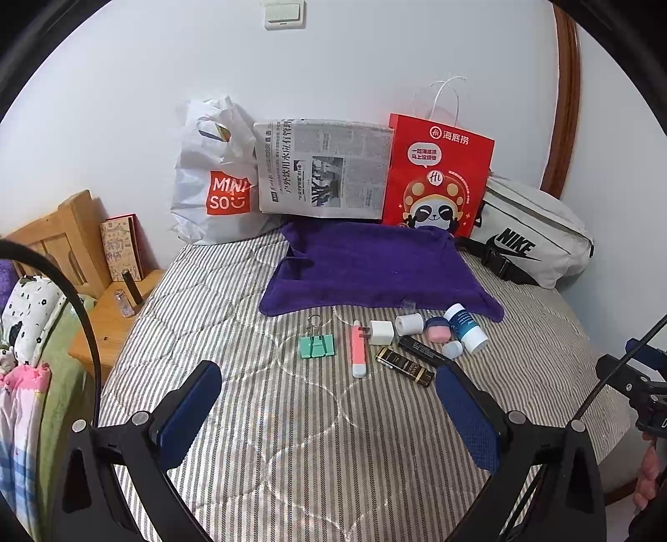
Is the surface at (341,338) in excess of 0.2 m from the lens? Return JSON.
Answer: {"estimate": true}
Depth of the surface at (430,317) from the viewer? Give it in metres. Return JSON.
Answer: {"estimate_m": 0.376}
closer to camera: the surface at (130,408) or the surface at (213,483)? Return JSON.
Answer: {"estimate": "surface at (213,483)"}
